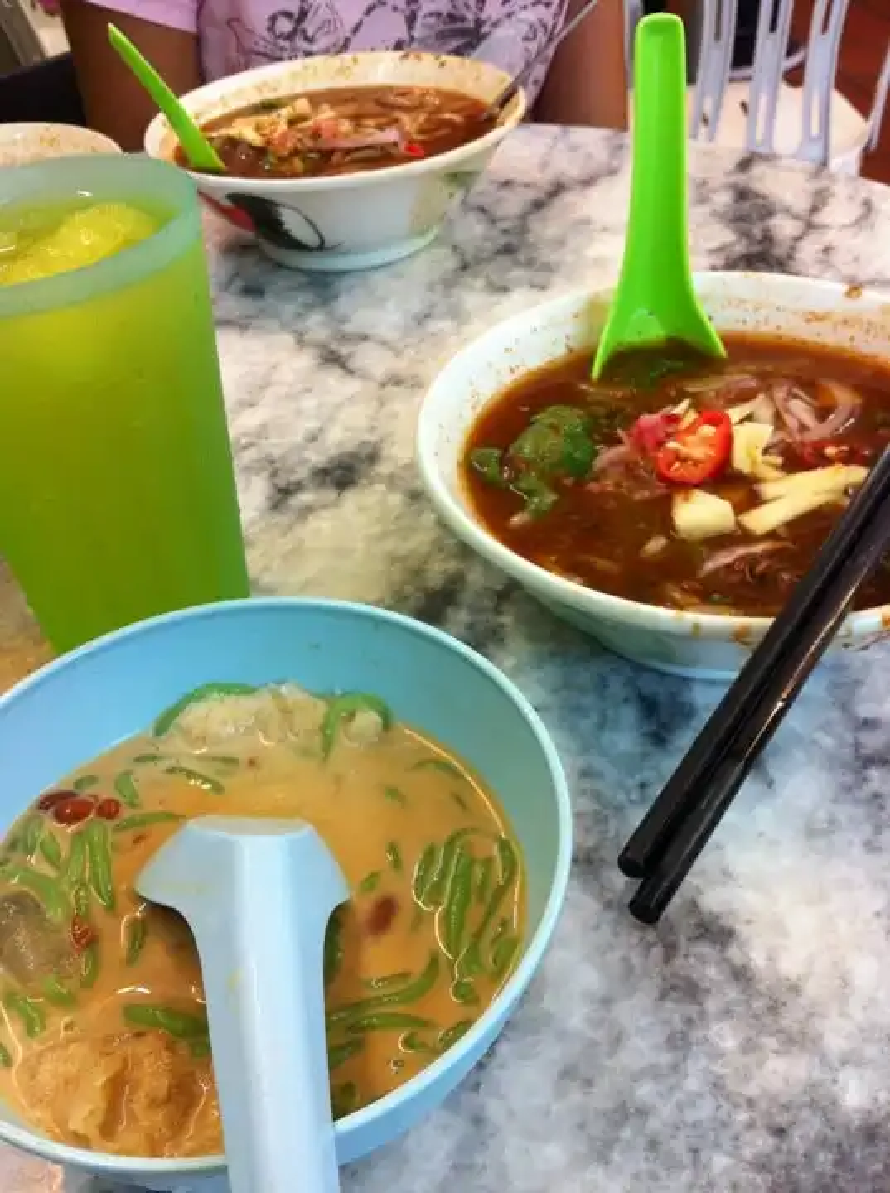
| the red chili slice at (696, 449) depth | 55.8 centimeters |
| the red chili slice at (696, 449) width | 1.9 centimeters |
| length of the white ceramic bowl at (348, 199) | 15.3 centimeters |
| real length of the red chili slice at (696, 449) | 2.9 centimeters |
